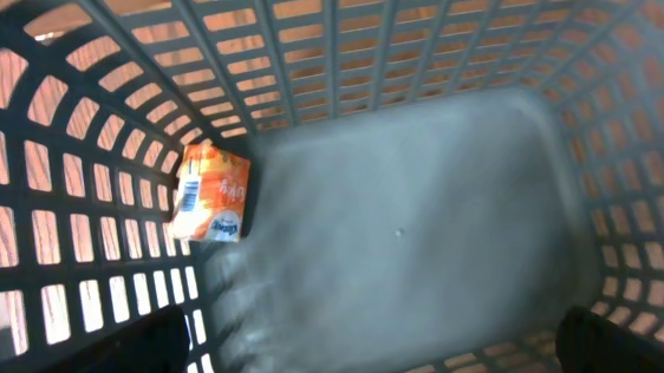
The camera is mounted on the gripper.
(1) Is the strip of image to the left of the barcode wider than the strip to its right?
Solution: No
(2) Nudging the barcode so it sits nearer the image's vertical centre line means moving it which way, right or left?
Solution: Right
